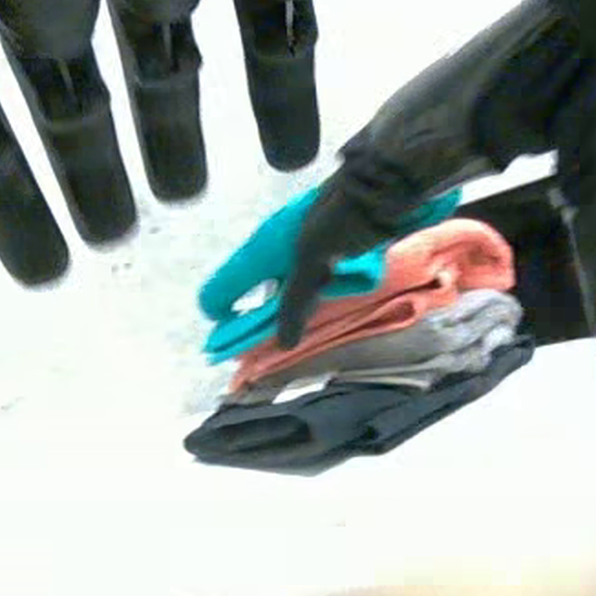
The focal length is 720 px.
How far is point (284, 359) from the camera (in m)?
0.591
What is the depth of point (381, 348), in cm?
55.2
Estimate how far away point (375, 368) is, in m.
0.557
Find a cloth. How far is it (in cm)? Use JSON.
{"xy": [333, 425], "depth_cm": 51.6}
